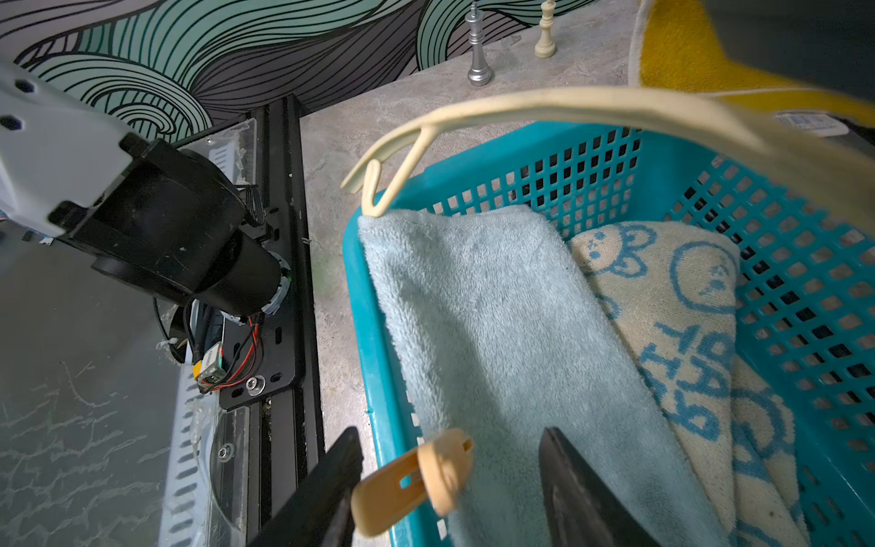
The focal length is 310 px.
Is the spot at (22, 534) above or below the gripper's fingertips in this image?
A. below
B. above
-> A
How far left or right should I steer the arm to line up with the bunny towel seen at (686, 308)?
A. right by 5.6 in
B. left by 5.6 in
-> A
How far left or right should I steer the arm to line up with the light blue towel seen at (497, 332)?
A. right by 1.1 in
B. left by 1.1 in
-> A
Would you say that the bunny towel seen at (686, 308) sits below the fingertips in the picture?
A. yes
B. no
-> B
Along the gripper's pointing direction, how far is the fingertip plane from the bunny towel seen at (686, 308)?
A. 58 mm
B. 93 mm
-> B
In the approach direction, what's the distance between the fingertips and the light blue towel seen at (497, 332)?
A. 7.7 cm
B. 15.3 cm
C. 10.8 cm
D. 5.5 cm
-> A
